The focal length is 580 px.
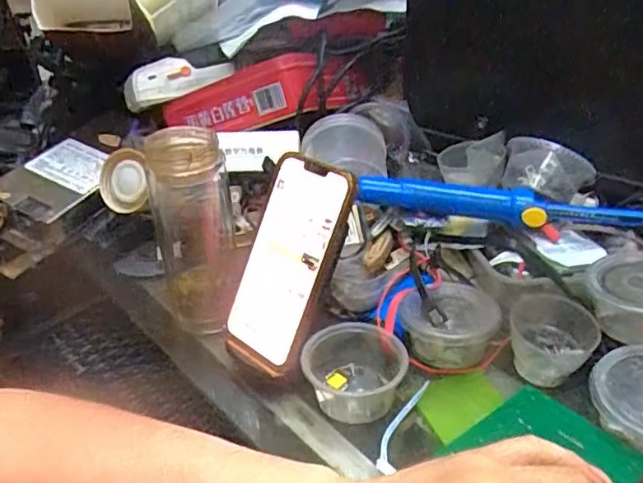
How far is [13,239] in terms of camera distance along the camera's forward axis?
643mm

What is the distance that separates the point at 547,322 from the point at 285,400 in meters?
0.23

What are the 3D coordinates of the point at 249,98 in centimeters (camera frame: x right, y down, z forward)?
(-7.9, -15.5, 63.3)

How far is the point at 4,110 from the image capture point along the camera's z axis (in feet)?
2.90

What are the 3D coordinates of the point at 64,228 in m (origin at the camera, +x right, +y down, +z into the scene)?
(-0.287, -0.014, 0.649)

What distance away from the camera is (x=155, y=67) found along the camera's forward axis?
67.2 centimetres

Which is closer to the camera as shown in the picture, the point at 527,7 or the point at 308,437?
the point at 308,437

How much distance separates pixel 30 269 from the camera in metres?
0.67

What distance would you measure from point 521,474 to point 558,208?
29.5 centimetres

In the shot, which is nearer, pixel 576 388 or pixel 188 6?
pixel 576 388

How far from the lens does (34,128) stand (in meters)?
0.88

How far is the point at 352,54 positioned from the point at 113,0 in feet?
1.06

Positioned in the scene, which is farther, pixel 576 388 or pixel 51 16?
pixel 51 16

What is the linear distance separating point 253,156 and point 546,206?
28.5 cm

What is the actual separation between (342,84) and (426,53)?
0.341 ft

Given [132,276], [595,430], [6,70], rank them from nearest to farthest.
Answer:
1. [595,430]
2. [132,276]
3. [6,70]

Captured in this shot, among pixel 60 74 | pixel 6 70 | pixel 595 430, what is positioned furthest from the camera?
pixel 6 70

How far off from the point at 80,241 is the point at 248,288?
279 millimetres

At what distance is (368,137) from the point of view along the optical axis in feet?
1.89

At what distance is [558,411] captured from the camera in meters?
0.42

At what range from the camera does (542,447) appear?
30.0 centimetres

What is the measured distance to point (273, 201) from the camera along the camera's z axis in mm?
482

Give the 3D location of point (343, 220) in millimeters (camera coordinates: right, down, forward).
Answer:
(17, -16, 434)
